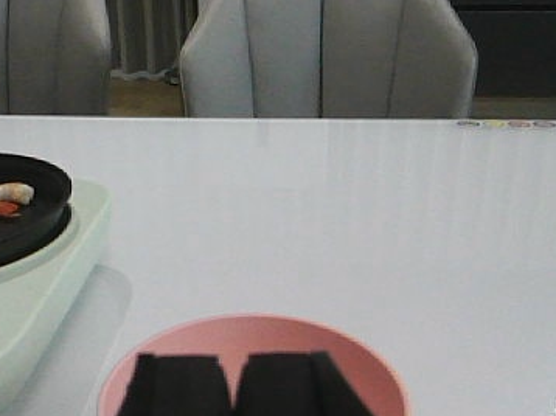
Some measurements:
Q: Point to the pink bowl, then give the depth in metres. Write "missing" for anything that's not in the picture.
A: [347, 354], 0.375 metres
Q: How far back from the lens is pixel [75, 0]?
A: approx. 1.381 metres
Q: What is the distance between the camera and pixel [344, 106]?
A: approx. 1.351 metres
